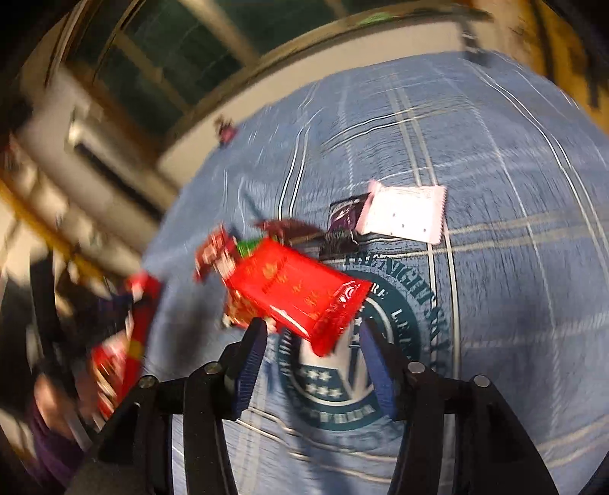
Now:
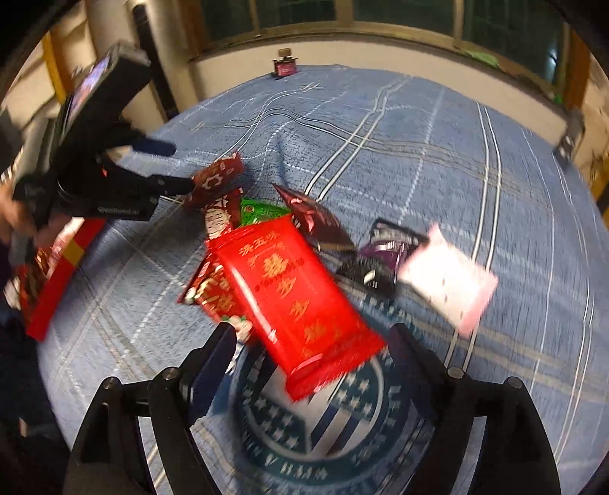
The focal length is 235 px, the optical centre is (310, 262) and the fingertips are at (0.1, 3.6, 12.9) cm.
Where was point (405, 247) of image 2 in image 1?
[349, 209]
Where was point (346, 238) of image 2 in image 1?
[315, 229]
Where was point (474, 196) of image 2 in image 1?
[397, 141]
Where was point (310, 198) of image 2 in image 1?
[282, 219]
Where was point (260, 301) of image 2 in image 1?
[269, 298]
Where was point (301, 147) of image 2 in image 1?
[262, 188]
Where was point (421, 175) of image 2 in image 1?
[352, 154]
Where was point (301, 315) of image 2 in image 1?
[299, 292]
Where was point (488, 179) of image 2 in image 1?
[403, 121]
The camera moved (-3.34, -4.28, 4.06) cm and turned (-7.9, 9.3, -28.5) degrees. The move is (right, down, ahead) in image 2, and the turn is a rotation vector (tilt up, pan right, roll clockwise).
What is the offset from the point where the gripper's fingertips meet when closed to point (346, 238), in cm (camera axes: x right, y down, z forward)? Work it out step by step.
Match in image 1: (315, 229)
Lens distortion: small
Corrected for the turn = (315, 229) rotated by (7.9, -9.3, 28.5) degrees = (302, 193)
Parallax in y = 193 - 238 = -45 px
Pixels from centre = 193 - 262 = -69 px
Depth = (focal length * move down - pixels from centre * move ahead) / parallax = (235 * (-4.28) - (-69) * 4.06) / (-45) = (-1005.8 - (-280.14)) / (-45) = -725.66 / (-45) = 16.1 cm
Right of the camera = (x - centre x) * depth / focal length = (346 - 310) * 16.1 / 235 = 2.5 cm
Down from the camera = (y - centre y) * depth / focal length = (238 - 262) * 16.1 / 235 = -1.6 cm
From the fingertips = (right, down, depth) - fingertips = (2.5, -1.6, 16.1) - (0.1, 3.6, 12.9) = (2.4, -5.2, 3.2) cm
Is that point where the fingertips would close? no
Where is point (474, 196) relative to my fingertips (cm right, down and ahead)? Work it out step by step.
Match in image 1: (397, 141)
Lens distortion: too large to triangulate
Estimated depth: about 16.6 cm
Right of the camera: about 14.6 cm
Down from the camera: about -5.8 cm
From the fingertips = (right, down, depth) - fingertips = (14.6, -5.8, 16.6) - (0.1, 3.6, 12.9) = (14.5, -9.4, 3.7) cm
Is that point where the fingertips would close? no
